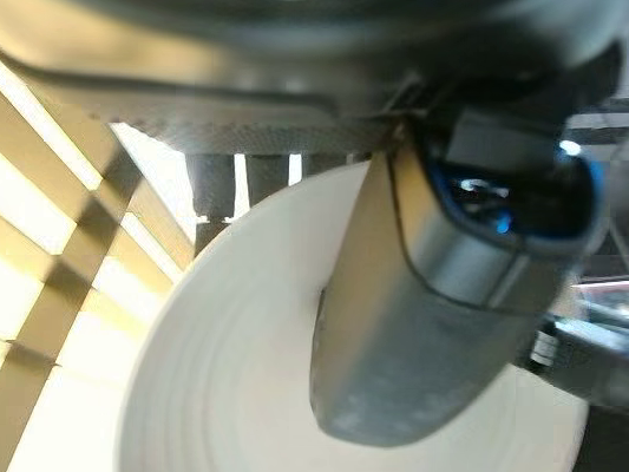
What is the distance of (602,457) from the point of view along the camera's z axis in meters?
0.123

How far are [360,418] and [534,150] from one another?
62 millimetres

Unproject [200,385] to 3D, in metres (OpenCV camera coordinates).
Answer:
(-0.026, 0.033, 0.079)

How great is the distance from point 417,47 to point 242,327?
64mm

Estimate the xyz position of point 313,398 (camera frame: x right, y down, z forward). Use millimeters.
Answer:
(0, 43, 95)

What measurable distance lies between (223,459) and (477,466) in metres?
0.096

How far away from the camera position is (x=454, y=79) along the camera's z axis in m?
0.045

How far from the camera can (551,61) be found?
0.044 metres

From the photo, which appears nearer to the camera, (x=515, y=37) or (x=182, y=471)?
(x=515, y=37)

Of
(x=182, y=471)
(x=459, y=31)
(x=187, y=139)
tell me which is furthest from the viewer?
(x=182, y=471)

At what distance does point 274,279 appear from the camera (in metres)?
0.082

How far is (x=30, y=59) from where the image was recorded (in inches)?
1.80

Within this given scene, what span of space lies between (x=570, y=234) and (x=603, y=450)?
0.128 meters

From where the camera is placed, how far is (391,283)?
0.162 ft

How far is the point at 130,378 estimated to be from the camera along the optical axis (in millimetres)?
69

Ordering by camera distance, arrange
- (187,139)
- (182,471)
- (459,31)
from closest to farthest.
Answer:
(459,31), (187,139), (182,471)

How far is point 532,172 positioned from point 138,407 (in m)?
0.078

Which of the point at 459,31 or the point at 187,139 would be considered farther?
the point at 187,139

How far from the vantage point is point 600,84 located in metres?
0.048

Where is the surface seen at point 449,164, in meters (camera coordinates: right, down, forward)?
(0.017, -0.009, 0.046)

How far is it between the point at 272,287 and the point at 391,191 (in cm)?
4.4

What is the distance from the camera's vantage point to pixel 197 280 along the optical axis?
7.3 centimetres

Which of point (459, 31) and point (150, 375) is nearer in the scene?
point (459, 31)
